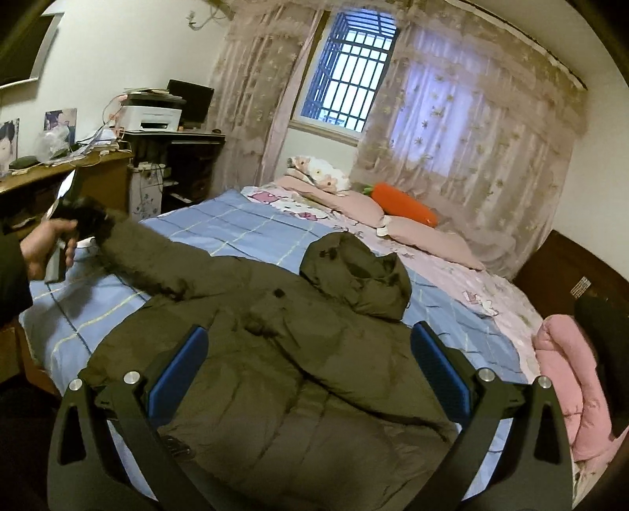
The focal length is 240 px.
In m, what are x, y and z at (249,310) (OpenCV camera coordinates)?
(-0.121, 0.106, 0.458)

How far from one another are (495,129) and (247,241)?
5.719ft

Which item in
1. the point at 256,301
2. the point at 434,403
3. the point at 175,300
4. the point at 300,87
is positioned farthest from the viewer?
the point at 300,87

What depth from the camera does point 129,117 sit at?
93.7cm

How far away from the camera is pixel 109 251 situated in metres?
0.35

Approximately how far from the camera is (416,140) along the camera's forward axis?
1389 mm

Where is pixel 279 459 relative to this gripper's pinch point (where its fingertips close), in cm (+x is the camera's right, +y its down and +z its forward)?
(-4.0, 20.6, 8.2)

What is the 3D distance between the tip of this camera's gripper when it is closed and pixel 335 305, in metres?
0.43

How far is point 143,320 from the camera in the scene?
1.025ft

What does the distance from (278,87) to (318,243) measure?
57.57 inches

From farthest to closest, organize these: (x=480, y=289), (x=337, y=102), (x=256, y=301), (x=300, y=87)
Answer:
(x=337, y=102) → (x=300, y=87) → (x=480, y=289) → (x=256, y=301)

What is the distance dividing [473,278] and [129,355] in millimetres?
1444

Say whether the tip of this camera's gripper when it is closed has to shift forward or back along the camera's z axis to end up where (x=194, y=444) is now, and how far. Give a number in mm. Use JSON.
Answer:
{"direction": "forward", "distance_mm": 62}

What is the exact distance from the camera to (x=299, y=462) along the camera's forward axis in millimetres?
214

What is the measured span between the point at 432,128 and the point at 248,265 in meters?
1.50

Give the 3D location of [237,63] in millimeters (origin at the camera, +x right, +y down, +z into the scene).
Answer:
(-626, -1617, 1487)

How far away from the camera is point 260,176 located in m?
1.77

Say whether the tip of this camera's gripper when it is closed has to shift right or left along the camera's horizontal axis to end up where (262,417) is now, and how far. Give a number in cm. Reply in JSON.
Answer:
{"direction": "left", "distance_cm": 6.5}

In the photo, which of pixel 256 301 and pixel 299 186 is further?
pixel 299 186

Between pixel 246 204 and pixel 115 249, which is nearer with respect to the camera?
pixel 115 249

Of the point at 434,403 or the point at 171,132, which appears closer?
the point at 434,403

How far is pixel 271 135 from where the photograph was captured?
164.2 cm

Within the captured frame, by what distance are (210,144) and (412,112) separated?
1.52 m

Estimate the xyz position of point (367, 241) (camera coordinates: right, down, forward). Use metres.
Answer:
(0.257, -0.067, 1.101)

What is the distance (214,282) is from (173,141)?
134.3 centimetres

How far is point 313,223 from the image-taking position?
3.433 feet

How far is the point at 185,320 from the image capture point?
362 millimetres
